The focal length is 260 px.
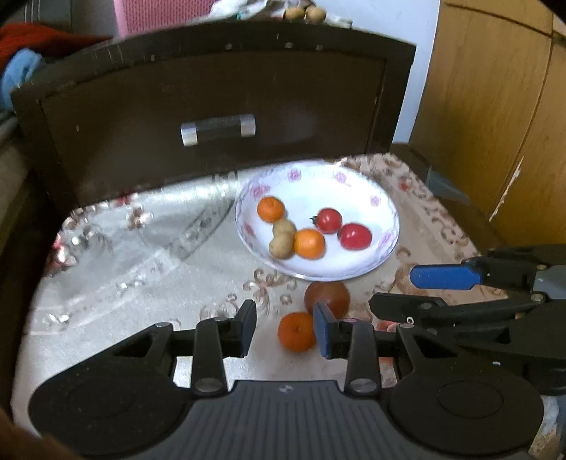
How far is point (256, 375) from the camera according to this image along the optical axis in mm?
205

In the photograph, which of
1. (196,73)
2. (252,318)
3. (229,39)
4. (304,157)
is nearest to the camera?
(252,318)

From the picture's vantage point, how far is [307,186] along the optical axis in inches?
13.48

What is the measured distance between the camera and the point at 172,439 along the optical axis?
38 millimetres

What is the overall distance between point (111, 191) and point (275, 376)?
319 millimetres

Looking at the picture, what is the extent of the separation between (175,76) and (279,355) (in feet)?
1.018

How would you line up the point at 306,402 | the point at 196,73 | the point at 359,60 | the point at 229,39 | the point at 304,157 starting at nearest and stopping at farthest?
1. the point at 306,402
2. the point at 229,39
3. the point at 196,73
4. the point at 359,60
5. the point at 304,157

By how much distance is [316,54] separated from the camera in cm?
25.8

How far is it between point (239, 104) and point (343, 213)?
0.188 metres

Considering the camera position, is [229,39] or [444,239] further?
[444,239]

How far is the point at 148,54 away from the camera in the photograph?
0.658ft

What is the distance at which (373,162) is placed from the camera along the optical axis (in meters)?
0.394

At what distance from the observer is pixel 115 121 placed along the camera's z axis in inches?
9.58

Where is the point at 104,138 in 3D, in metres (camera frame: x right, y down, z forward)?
(-0.226, -0.134, 0.252)

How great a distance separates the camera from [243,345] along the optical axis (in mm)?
108

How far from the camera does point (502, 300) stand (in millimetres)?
92

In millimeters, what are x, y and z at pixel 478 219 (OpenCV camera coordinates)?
(600, -80, 654)

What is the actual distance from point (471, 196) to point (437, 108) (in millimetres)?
324

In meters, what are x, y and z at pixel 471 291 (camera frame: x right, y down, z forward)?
(0.222, 0.055, 0.254)

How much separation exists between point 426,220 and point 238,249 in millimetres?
253

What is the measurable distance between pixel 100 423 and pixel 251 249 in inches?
8.46

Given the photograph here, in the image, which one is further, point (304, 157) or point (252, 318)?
point (304, 157)

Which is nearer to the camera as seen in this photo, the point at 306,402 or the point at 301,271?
the point at 306,402
